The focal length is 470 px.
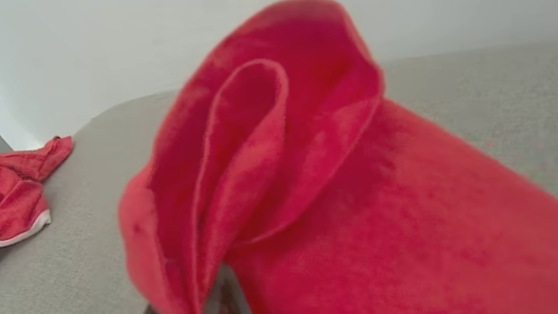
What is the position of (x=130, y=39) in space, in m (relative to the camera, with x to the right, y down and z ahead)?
(-0.227, -0.178, 0.739)

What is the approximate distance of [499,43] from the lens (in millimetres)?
503

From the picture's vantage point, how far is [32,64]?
906mm

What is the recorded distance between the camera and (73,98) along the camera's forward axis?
91.2 cm

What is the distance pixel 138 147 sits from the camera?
0.44 m

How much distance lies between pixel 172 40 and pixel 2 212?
1.293ft

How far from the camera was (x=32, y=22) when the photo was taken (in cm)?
82.6

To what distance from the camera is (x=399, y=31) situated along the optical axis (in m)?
0.55

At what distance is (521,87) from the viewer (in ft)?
0.96

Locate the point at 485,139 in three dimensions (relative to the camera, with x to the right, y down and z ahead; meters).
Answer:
(0.107, -0.007, 0.264)

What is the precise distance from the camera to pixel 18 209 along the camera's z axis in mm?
384

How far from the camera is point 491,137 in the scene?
263 mm

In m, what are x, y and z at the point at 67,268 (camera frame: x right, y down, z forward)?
(-0.156, 0.080, 0.320)
